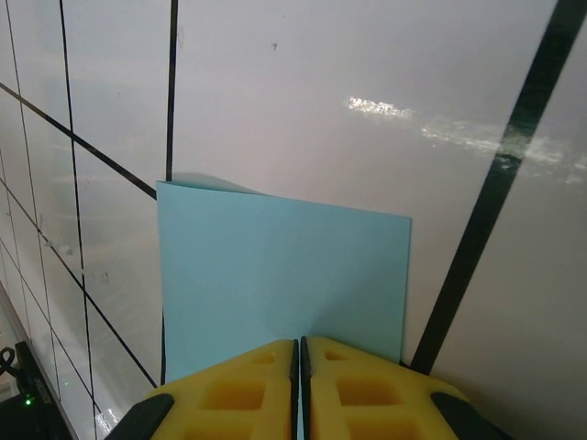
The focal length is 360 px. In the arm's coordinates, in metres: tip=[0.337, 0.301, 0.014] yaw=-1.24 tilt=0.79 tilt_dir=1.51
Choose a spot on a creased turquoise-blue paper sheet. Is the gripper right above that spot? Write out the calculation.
Creased turquoise-blue paper sheet: pixel (261, 269)
Spot straight below the gripper: (309, 352)
Offset right in the image: about -0.016 m
Offset up in the image: about 0.020 m
Image right, in the arm's axes = (cos(yaw), sin(yaw)) = (cos(-1.24), sin(-1.24)) = (0.325, -0.946)
Image up, in the arm's axes = (-sin(yaw), cos(yaw)) = (0.946, 0.325)
Move = offset right * image right + offset up * image up = -0.016 * (0.325, -0.946) + 0.020 * (0.946, 0.325) = (0.014, 0.022) m
New position = tip + move = (0.337, 0.301) + (0.014, 0.022) = (0.351, 0.323) m
Length of the move = sqrt(0.014^2 + 0.022^2) = 0.026 m
Lined up (within 0.02 m)? 0.026 >= 0.02, so no
